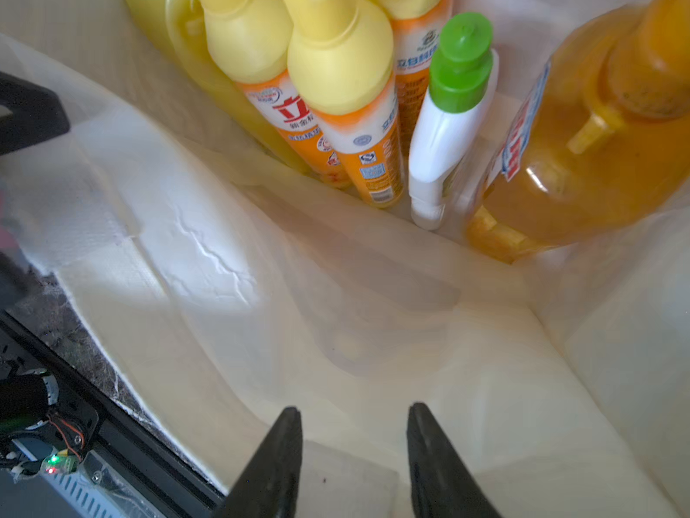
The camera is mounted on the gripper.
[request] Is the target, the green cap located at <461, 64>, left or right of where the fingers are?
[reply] Right.
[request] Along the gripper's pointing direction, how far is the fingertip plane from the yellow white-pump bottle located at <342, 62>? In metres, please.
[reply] Roughly 0.089 metres.
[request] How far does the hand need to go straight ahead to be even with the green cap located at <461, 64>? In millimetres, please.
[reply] Roughly 92 millimetres.
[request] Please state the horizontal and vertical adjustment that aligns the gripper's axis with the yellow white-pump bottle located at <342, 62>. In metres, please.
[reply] Left by 0.006 metres, then up by 0.101 metres.
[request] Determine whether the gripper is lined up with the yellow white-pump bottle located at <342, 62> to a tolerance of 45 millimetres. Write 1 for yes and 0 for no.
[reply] 0
